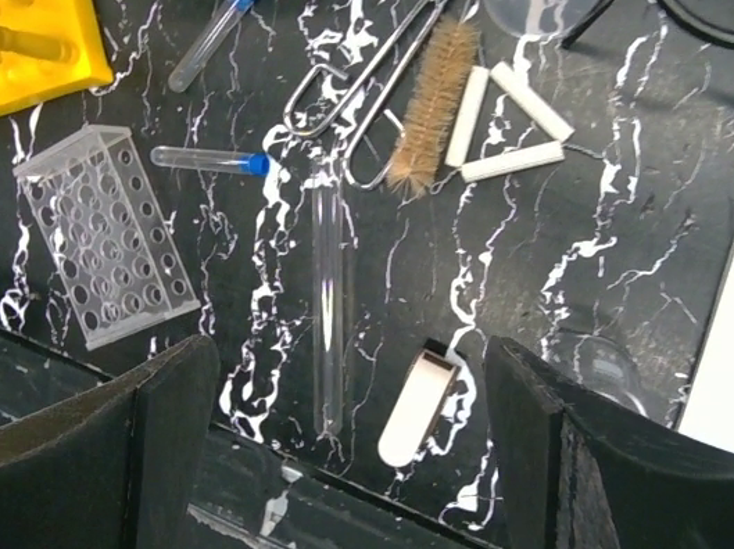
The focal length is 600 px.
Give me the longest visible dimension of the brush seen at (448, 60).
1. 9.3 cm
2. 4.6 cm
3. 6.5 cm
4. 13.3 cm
1
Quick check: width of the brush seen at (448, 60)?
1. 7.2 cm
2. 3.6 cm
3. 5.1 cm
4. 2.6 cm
4
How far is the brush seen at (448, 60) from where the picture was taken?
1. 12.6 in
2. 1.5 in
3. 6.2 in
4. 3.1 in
1
